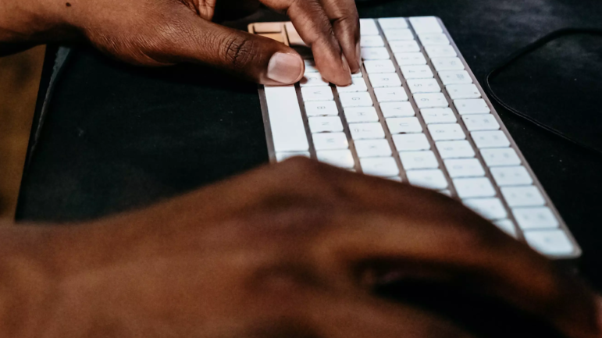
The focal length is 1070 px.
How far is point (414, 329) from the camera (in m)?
0.360
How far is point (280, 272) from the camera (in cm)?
37.4
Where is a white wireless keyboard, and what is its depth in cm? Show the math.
Position in the image: (414, 127)
Opposite edges: (249, 30), (578, 247)
Apparent size = sqrt((578 - 249)**2 + (247 - 30)**2) = 394 px
Real size ~ 19.0 cm
Depth = focal length * real size / apparent size = 1070 * 19.0 / 394 = 51.6 cm
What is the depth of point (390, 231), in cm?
38.4
